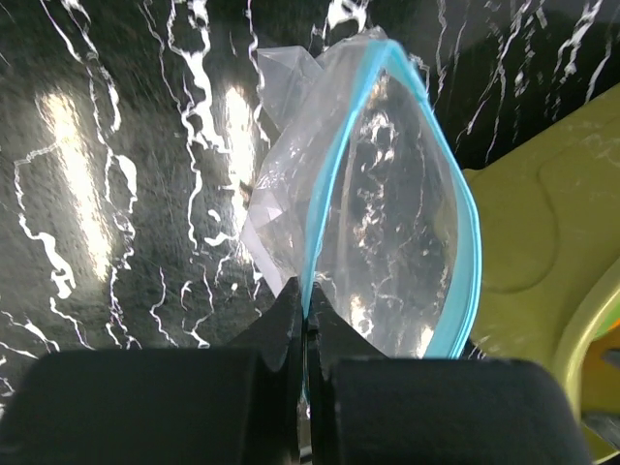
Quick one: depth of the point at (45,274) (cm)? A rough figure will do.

26 cm

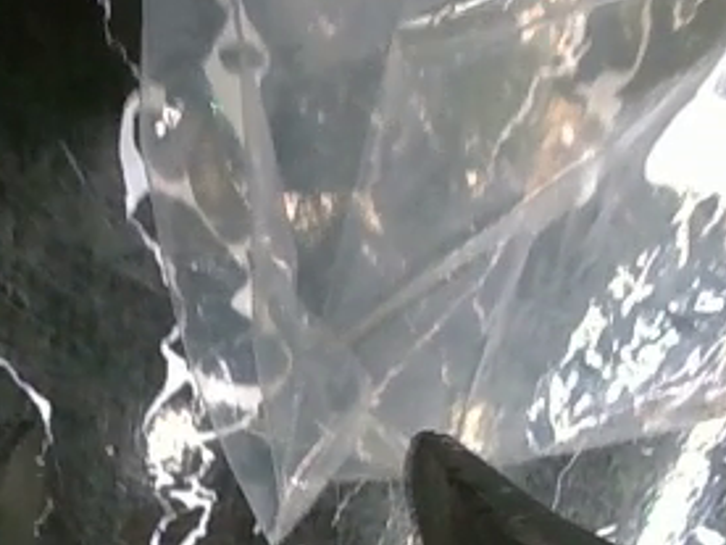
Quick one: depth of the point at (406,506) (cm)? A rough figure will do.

24 cm

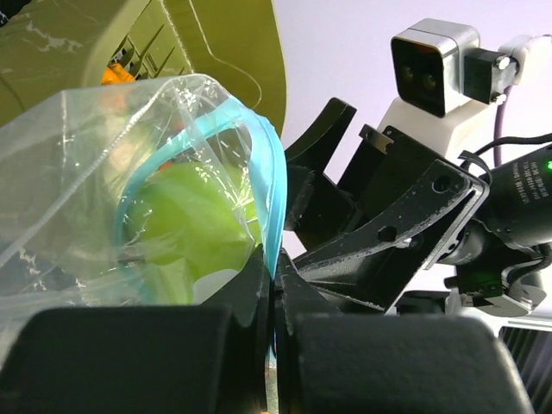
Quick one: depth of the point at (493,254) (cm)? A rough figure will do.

25 cm

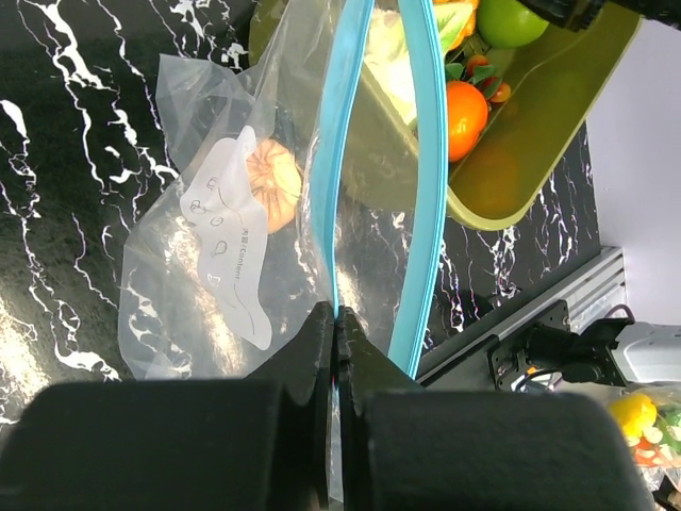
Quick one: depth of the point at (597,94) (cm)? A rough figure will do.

40 cm

